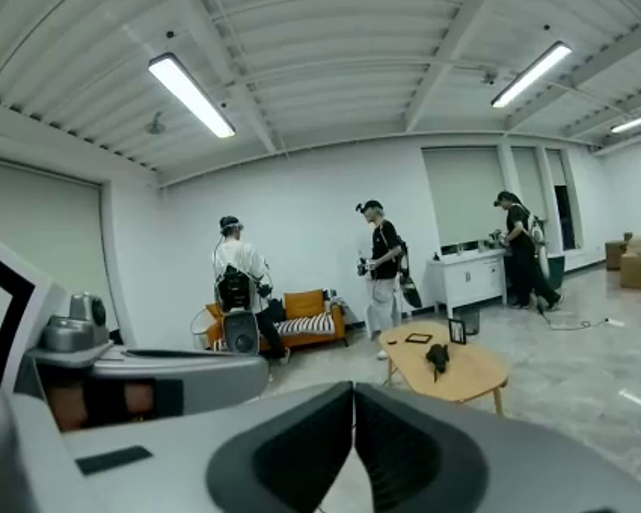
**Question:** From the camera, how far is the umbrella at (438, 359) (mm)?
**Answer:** 924

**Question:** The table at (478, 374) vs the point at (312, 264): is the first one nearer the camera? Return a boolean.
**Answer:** true

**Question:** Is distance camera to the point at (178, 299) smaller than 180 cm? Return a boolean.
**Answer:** false

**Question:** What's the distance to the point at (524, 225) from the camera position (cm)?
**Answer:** 205.1

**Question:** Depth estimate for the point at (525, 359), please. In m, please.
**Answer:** 1.218

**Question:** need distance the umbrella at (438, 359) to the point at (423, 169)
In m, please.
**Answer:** 2.890

